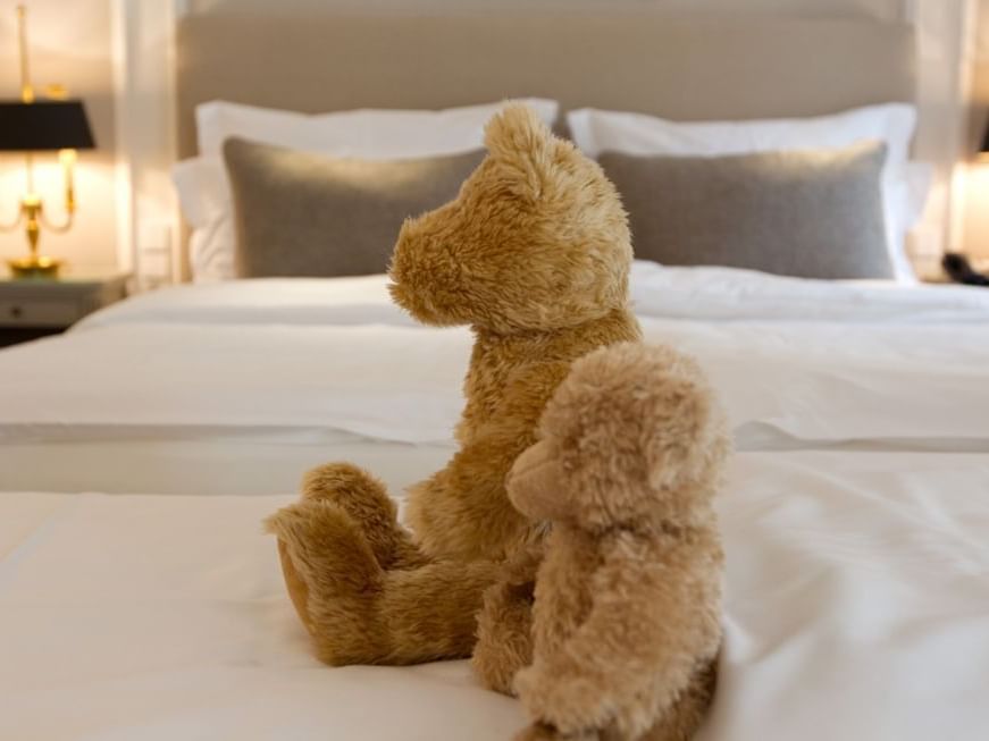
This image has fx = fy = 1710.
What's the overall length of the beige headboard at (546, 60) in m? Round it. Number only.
1.6

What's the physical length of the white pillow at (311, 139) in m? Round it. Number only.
0.8

